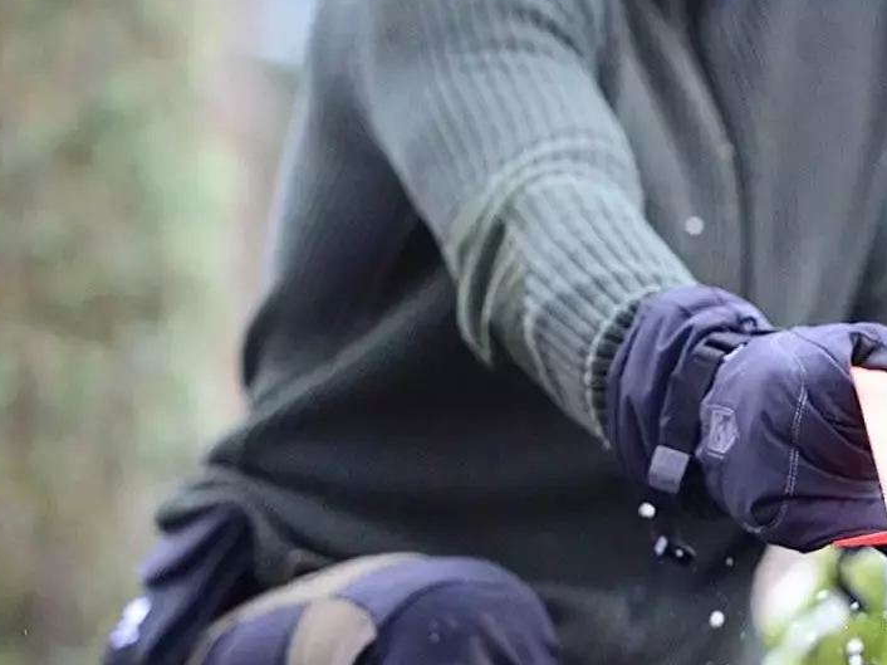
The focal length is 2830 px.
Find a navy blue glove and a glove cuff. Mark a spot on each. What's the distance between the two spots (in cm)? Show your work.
Navy blue glove: at (767, 416), depth ~ 153.4 cm
Glove cuff: at (672, 382), depth ~ 162.2 cm
Offset in the image plane ~ 5.9 cm
Depth offset = 162.2 - 153.4 = 8.8 cm
Total distance = sqrt(offset in the image plane**2 + depth offset**2) = sqrt(5.9**2 + 8.8**2) = 10.6 cm
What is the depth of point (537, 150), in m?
1.801
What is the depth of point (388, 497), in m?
2.078
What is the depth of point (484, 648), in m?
1.808
